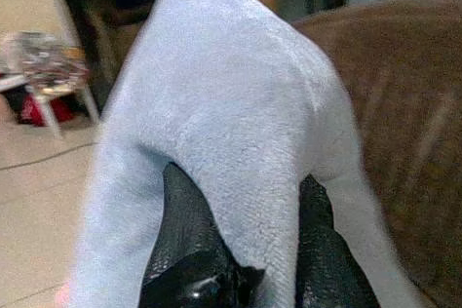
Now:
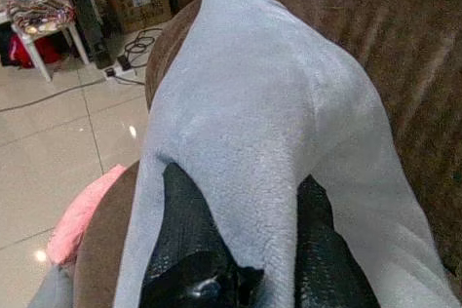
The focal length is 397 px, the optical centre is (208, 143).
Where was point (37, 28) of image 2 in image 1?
[52, 89]
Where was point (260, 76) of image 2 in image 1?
moved
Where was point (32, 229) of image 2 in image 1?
[35, 287]
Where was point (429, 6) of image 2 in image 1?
[427, 68]
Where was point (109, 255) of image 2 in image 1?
out of view
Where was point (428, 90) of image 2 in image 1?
[432, 146]
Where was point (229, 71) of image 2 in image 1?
moved
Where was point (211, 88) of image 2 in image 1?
moved
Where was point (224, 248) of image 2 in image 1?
on the gripper
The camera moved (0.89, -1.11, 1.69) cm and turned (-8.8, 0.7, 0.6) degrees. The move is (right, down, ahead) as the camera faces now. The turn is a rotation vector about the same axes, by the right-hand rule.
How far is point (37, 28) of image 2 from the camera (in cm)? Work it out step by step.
Match in image 1: (52, 89)
Lens distortion: small
Without the rotation = (52, 89) rotated by (8.8, -0.7, -0.6) degrees = (40, 26)
Parallax in x = 40 − 37 = 3 px, too small to triangulate
Depth by eye ≈ 176.1 cm
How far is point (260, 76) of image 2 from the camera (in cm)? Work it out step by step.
Match in image 1: it moved, so can't triangulate
Depth by eye ≈ 9.0 cm
